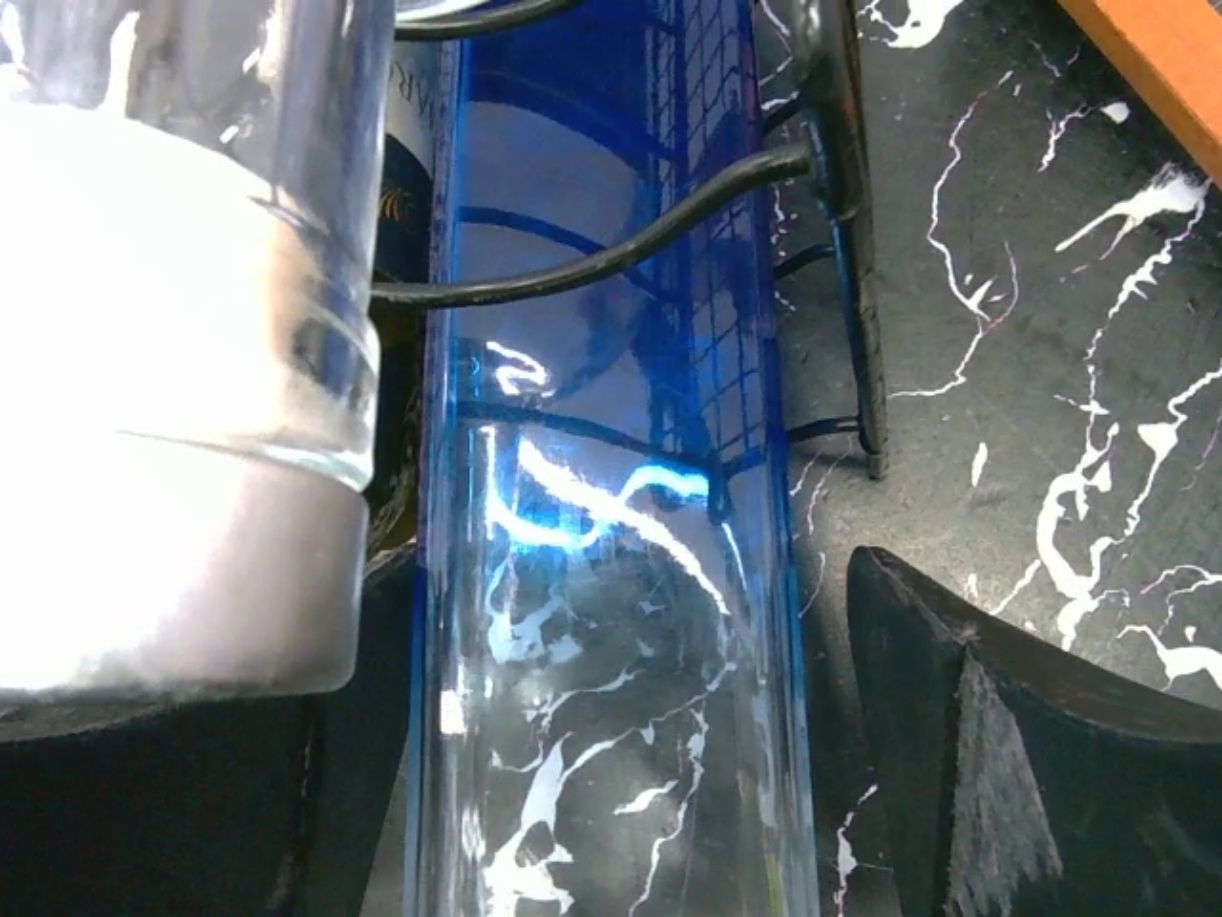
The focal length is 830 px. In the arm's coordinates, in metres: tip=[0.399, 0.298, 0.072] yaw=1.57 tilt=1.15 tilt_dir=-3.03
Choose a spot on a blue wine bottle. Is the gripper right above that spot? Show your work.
Blue wine bottle: at (615, 631)
Where the gripper would land: (637, 565)
Offset right in the image ≈ -0.004 m
Offset up in the image ≈ -0.012 m
Image right, in the arm's axes = (cos(yaw), sin(yaw)) = (cos(1.57), sin(1.57)) = (0.001, 1.000)
Image up, in the arm's axes = (-sin(yaw), cos(yaw)) = (-1.000, 0.001)
Move = offset right × image right + offset up × image up = -0.004 × (0.001, 1.000) + (-0.012) × (-1.000, 0.001) = (0.012, -0.004) m
New position = tip + move = (0.399, 0.298) + (0.012, -0.004) = (0.411, 0.294) m
Length of the move = √(0.012² + (-0.004)²) = 0.013 m
Lined up (within 0.02 m)? 0.013 < 0.02, so yes
